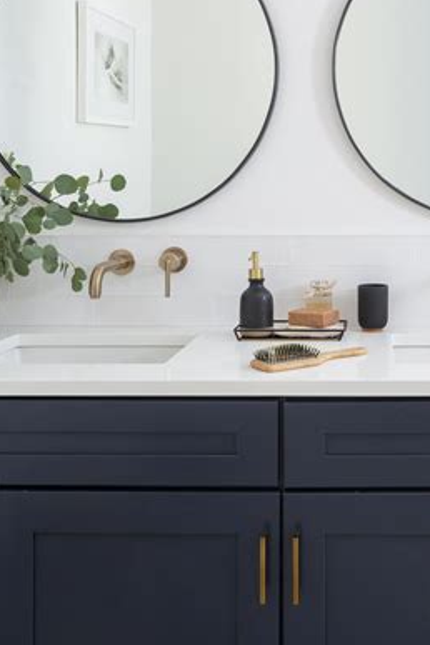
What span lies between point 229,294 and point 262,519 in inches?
32.9

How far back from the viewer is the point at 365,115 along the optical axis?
2527mm

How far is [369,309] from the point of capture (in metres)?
2.46

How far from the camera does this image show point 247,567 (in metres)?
1.89

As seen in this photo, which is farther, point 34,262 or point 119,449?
point 34,262

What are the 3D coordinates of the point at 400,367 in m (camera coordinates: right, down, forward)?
(0.38, 0.09, 2.02)

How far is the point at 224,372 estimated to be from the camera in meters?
1.94

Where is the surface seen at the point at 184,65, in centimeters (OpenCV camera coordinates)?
(-8, -64, 255)

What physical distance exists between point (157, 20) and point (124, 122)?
26 cm

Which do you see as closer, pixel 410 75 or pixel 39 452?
pixel 39 452

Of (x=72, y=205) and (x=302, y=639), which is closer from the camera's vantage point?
(x=302, y=639)

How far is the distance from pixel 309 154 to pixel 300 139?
1.7 inches

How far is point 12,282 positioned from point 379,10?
114cm

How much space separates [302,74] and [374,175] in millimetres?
315

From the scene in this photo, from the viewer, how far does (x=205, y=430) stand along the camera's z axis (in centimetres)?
187

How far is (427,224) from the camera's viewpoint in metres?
2.55

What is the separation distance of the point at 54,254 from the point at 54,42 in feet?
1.91

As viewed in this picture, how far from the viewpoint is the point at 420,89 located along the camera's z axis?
2.50 m

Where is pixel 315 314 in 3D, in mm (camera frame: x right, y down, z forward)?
(240, -20, 2378)

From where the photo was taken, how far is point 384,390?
1836mm

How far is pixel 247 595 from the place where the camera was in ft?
6.19
